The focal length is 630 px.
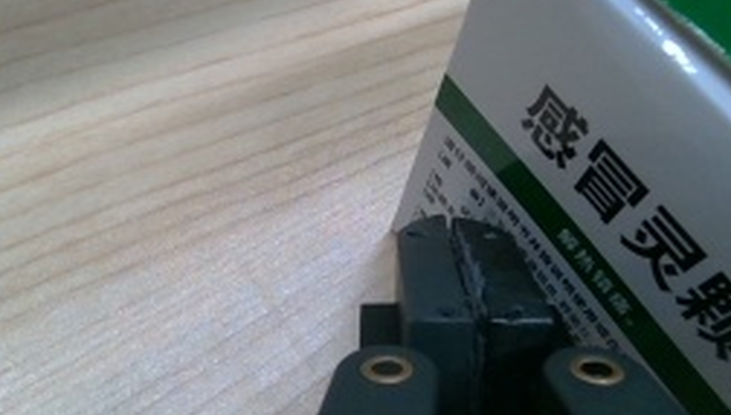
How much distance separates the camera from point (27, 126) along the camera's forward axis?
12.8 cm

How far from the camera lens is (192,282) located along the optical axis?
116mm

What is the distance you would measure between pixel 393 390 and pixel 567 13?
0.148 feet

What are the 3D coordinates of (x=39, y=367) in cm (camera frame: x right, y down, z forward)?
(-5.4, 2.6, 10.4)

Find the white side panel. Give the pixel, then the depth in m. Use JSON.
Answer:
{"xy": [700, 262], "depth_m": 0.065}

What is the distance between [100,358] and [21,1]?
8.6 cm

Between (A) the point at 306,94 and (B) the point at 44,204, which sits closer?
(B) the point at 44,204

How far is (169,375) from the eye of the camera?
0.106 meters

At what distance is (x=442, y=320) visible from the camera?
77 mm

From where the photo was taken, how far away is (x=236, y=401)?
10.5cm

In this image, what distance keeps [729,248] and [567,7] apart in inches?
1.20

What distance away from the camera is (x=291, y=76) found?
0.481 ft

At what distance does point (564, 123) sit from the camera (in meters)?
0.075

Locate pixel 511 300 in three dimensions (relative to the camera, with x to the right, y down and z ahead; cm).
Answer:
(1.9, 1.2, 7.9)

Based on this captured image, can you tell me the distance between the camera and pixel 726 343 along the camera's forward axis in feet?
0.215

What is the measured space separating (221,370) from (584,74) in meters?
0.075

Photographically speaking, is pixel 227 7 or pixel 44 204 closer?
pixel 44 204

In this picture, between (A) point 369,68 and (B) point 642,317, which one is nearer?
(B) point 642,317
